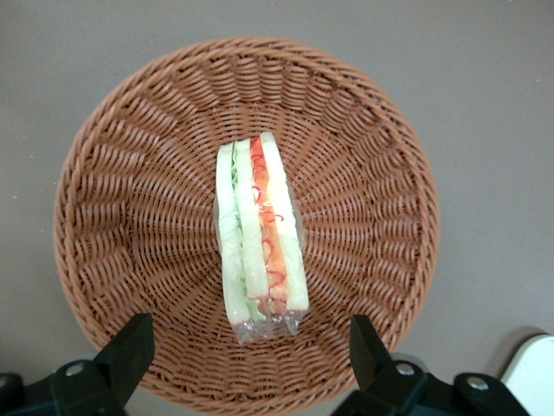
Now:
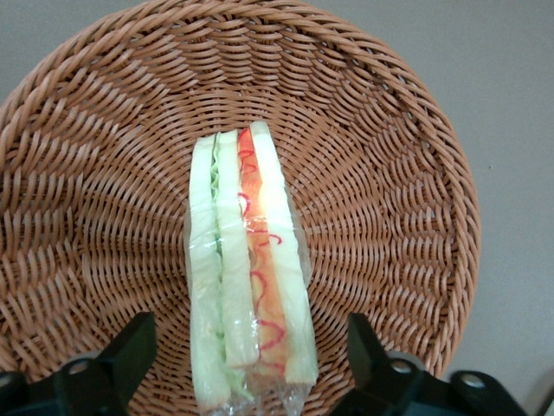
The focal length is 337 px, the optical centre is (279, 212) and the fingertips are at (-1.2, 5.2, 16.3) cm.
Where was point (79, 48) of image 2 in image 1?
[135, 83]
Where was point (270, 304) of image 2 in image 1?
[275, 259]
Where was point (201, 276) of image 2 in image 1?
[228, 243]
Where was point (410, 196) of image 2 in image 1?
[387, 187]
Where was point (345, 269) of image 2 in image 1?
[337, 246]
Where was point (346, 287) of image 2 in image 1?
[338, 260]
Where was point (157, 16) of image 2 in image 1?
[191, 58]
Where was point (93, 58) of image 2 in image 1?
[145, 90]
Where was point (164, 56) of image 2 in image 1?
[195, 85]
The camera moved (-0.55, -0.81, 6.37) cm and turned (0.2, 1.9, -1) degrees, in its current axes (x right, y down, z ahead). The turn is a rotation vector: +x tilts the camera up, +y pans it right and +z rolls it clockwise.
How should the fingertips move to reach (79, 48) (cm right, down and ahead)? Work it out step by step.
In image 1: (135, 83)
Lens distortion: small
Without the rotation = (135, 83) rotated by (-0.2, -1.9, 1) degrees = (124, 80)
Shift in x = 124 − 79 = 45 px
Pixels from centre = 124 − 279 = -155 px
Depth = (focal length × move right − pixels from centre × move ahead) ÷ shift = (337 × (-0.55) − (-155) × 6.37) ÷ 45 = (-185.35 − (-987.35)) ÷ 45 = 802 ÷ 45 = 17.8 cm
Right of the camera ≈ -10.7 cm
Down from the camera ≈ -8.8 cm
From the fingertips = (right, down, depth) − fingertips = (-10.7, -8.8, 17.8) − (-1.2, 5.2, 16.3) = (-9.5, -14.0, 1.5) cm
Between the fingers? no
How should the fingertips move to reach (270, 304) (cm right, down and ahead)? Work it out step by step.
In image 1: (275, 259)
Lens distortion: small
Without the rotation = (275, 259) rotated by (-0.2, -1.9, 1) degrees = (263, 260)
Shift in y = 260 − 304 = -44 px
Pixels from centre = 260 − 212 = 48 px
Depth = (focal length × move down − pixels from centre × move ahead) ÷ shift = (337 × (-0.81) − 48 × 6.37) ÷ (-44) = (-272.97 − 305.76) ÷ (-44) = -578.73 ÷ (-44) = 13.2 cm
Right of the camera = (x − centre x) × depth ÷ focal length = (270 − 279) × 13.2 ÷ 337 = -0.4 cm
Down from the camera = (y − centre y) × depth ÷ focal length = (304 − 212) × 13.2 ÷ 337 = 3.6 cm
From the fingertips = (right, down, depth) − fingertips = (-0.4, 3.6, 13.2) − (-1.2, 5.2, 16.3) = (0.8, -1.6, -3.1) cm
Between the fingers? no
